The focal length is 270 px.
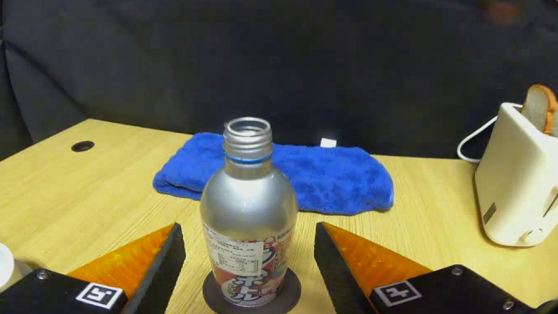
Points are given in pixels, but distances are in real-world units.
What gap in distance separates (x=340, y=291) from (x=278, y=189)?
64 millimetres

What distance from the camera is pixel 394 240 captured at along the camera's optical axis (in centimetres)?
23.9

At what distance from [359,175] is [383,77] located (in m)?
0.137

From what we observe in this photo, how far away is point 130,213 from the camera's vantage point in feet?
0.815

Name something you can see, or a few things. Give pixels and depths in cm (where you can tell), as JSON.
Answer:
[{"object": "dark round coaster", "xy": [252, 306], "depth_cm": 17.3}, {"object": "cream toaster", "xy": [531, 180]}, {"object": "folded blue towel", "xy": [293, 173]}, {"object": "water bottle", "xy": [247, 225]}]

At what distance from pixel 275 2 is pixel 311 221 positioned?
28.1cm

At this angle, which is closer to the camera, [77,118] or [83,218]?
[83,218]

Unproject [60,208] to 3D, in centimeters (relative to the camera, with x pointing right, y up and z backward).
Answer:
(-25.7, -8.7, -23.5)

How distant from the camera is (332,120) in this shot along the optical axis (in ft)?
1.162

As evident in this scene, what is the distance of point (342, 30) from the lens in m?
0.265

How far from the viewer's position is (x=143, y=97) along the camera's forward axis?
0.406 m

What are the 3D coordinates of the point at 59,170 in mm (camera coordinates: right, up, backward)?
(-326, -41, -300)

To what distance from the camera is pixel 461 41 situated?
0.765ft

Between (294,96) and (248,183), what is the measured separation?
0.249m

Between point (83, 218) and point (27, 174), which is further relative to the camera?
point (27, 174)

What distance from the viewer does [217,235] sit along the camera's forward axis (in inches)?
4.85

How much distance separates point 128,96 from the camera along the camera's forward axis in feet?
1.364

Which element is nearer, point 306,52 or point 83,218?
point 83,218
